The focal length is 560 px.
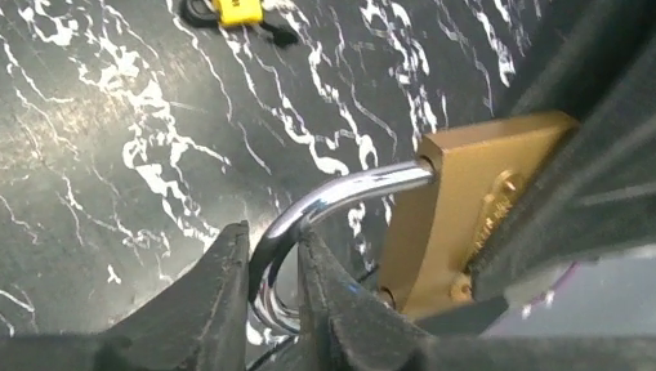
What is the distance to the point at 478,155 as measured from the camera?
0.14 m

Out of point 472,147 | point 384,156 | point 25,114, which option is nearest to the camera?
point 472,147

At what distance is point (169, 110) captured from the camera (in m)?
0.46

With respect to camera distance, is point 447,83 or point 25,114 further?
point 447,83

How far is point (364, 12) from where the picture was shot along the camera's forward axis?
56.3 cm

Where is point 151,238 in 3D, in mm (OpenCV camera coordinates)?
(-145, 44, 446)

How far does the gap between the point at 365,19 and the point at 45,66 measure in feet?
1.00

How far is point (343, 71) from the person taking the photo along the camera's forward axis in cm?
54.6

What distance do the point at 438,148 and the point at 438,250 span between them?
0.03 metres

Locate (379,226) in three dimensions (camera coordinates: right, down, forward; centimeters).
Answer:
(4.9, 3.9, 55.1)

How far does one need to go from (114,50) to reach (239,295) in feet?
1.31

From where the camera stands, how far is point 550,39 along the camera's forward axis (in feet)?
0.54

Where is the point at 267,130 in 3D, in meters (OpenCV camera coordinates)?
(-0.056, -0.050, 0.502)

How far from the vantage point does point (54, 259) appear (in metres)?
0.41

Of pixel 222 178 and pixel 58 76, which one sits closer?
pixel 58 76

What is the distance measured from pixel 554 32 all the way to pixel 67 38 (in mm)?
386

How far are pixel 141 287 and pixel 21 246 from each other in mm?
96

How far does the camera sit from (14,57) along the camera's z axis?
0.41 m

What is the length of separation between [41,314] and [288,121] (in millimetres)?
261

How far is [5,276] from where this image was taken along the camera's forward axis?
393 mm

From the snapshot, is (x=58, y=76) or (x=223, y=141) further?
(x=223, y=141)

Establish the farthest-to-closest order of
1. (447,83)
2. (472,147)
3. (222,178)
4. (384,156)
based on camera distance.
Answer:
1. (447,83)
2. (384,156)
3. (222,178)
4. (472,147)

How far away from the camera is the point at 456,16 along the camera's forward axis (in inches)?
24.49
